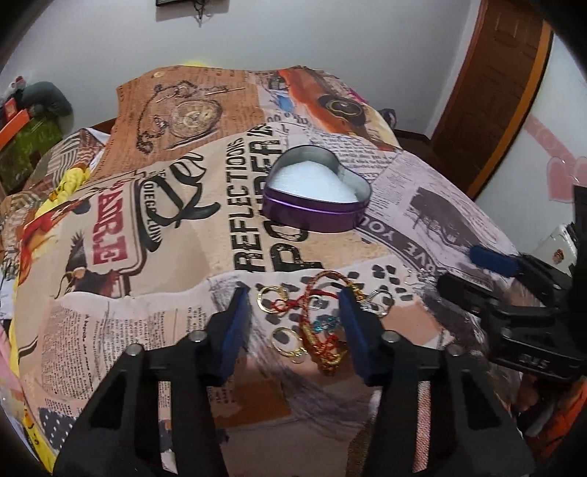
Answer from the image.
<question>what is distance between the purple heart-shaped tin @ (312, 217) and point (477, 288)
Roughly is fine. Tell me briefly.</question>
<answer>Somewhere around 0.14 metres.</answer>
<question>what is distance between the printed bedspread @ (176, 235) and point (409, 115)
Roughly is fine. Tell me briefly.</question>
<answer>Somewhere around 2.16 metres.</answer>
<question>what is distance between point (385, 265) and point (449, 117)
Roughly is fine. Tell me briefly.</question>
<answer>Somewhere around 2.16 metres.</answer>
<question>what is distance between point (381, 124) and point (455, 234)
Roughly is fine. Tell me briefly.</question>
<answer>Somewhere around 0.53 metres.</answer>
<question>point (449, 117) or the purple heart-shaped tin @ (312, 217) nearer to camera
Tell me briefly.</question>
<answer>The purple heart-shaped tin @ (312, 217), it seems.</answer>
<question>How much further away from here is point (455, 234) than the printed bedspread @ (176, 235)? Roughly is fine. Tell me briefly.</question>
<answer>Just about 0.04 metres.</answer>
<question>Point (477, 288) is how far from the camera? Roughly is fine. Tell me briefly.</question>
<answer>0.10 metres.</answer>
